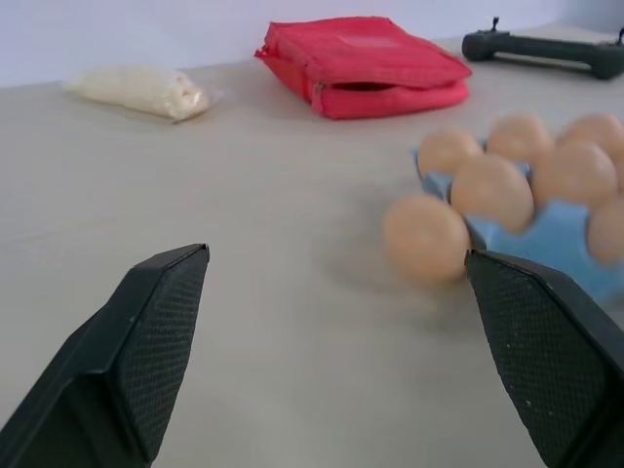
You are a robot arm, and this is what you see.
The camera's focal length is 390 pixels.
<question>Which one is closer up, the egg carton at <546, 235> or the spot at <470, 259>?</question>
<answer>spot at <470, 259></answer>
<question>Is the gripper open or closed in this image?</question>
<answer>The gripper is open.</answer>
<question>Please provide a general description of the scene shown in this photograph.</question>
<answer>The photograph shows a pale tabletop viewed between two dark, textured gripper fingers. Several brown eggs sit on the right, most of them in a blue tray, while a red fabric pouch, a pale wrapped item and a black bar-shaped object lie towards the back.</answer>
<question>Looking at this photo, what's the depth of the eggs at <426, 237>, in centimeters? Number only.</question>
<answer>17.3</answer>
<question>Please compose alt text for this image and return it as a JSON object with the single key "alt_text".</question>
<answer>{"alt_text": "Two dark gripper fingers above a pale table with brown eggs in a blue tray, a red fabric pouch, a pale wrapped item and a black bar-shaped object."}</answer>
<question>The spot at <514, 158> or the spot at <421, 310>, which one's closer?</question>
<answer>spot at <421, 310></answer>
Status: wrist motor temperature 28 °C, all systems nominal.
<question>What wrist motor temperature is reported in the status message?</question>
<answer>The reported wrist motor temperature is 28 °C.</answer>
